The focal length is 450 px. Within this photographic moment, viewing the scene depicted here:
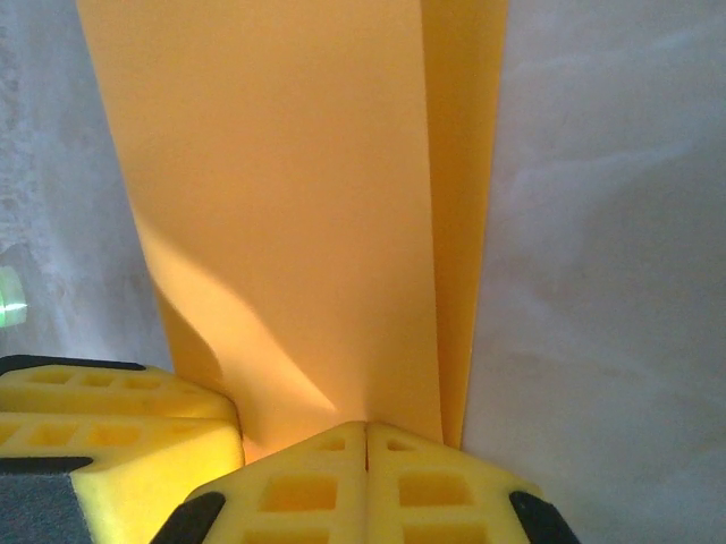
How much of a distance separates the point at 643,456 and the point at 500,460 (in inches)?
0.86

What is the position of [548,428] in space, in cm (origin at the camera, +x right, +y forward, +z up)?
(2.8, 6.8, -2.3)

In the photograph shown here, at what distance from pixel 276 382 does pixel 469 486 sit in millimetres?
59

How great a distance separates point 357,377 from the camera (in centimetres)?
9.3

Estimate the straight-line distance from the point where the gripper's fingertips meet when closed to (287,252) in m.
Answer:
0.045

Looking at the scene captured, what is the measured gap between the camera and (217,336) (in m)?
0.126

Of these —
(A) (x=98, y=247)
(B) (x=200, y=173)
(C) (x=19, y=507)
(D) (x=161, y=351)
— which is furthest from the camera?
(A) (x=98, y=247)

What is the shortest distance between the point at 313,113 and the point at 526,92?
0.133 ft

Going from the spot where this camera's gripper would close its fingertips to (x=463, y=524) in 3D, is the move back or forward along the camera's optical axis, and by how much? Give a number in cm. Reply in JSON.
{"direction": "back", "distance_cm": 3.6}

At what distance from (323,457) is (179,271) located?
84 mm

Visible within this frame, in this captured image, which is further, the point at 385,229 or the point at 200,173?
the point at 200,173

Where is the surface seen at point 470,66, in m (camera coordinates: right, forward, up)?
(0.016, 0.065, 0.031)

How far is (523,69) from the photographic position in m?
0.061

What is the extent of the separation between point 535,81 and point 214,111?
0.243 feet

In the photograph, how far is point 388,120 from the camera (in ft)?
0.248

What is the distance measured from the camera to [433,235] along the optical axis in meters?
0.075

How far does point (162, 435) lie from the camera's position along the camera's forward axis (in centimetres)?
10.0

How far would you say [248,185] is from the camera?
0.103m

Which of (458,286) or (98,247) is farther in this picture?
(98,247)

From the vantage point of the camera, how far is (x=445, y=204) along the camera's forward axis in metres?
0.072

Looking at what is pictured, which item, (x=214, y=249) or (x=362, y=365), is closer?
(x=362, y=365)

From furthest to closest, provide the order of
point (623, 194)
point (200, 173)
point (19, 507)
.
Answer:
point (200, 173) → point (19, 507) → point (623, 194)

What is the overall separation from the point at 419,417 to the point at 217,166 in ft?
0.248

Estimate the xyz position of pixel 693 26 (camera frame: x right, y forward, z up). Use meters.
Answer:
(0.037, 0.049, 0.028)

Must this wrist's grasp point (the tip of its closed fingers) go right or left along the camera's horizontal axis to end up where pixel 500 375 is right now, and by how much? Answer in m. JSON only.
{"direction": "right", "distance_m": 0.022}

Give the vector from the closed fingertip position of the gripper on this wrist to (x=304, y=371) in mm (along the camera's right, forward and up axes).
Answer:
(-14, 10, 14)

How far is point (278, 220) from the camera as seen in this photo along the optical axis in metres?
0.099
